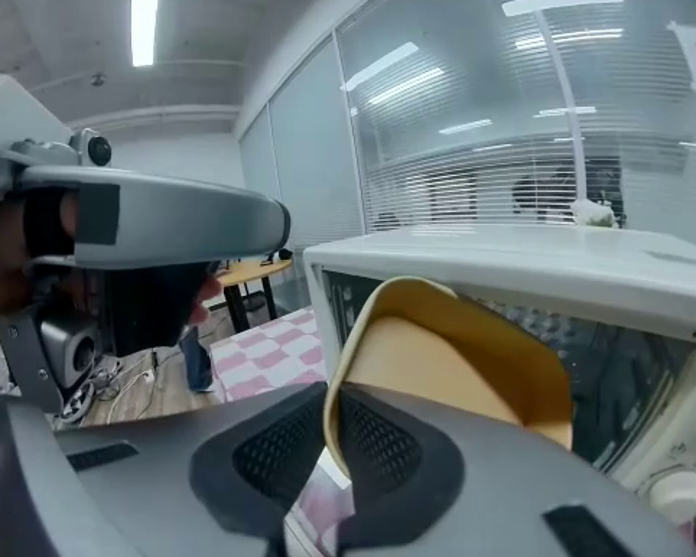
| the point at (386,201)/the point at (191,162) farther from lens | The point at (191,162) |
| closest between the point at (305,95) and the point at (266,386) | The point at (266,386) |
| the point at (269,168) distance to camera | 2.15 metres |
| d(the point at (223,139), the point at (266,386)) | 3.63 metres |
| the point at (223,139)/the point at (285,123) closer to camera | The point at (285,123) |
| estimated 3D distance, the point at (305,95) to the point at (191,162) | 2.16 metres |
